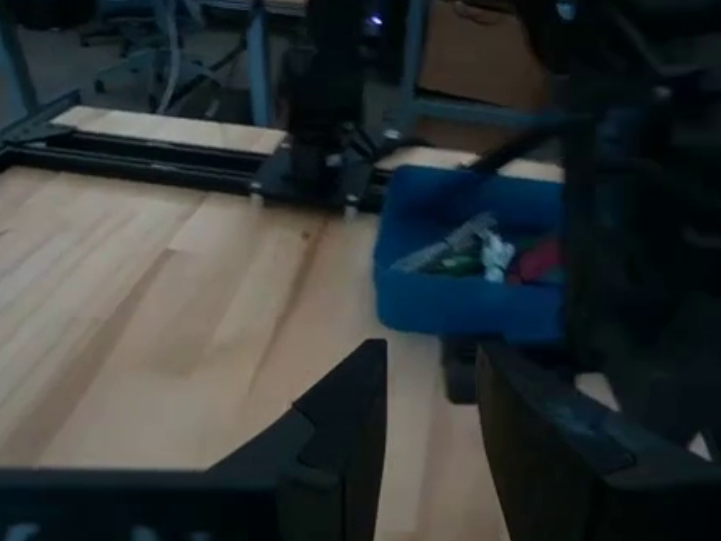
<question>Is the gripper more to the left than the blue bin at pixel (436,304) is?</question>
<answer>yes</answer>
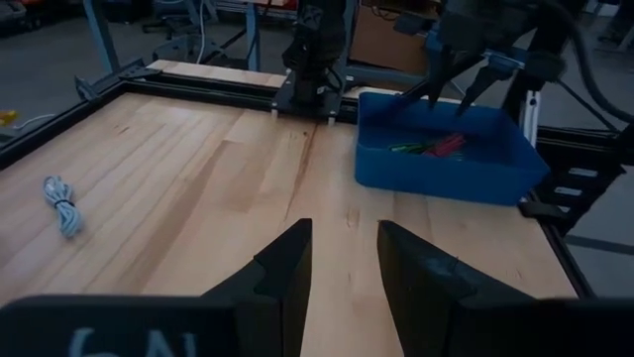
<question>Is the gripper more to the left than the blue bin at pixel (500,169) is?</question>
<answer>yes</answer>
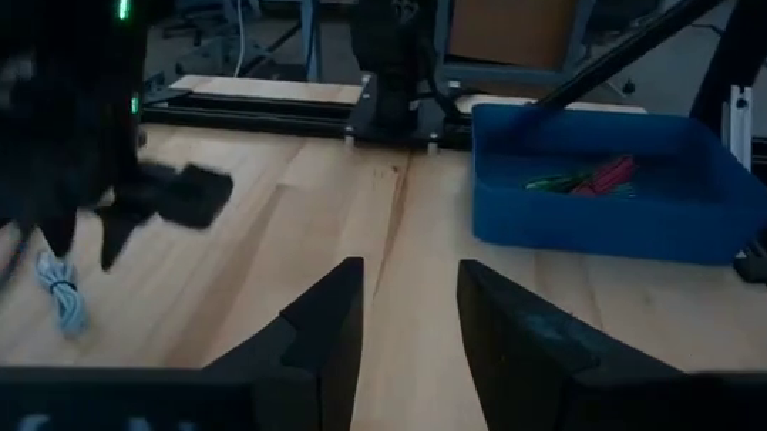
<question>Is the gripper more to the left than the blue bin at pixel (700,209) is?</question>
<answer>yes</answer>
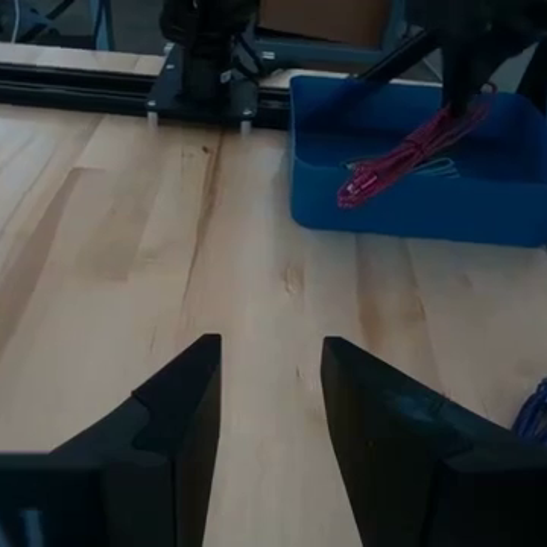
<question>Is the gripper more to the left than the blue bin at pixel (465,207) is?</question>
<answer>yes</answer>
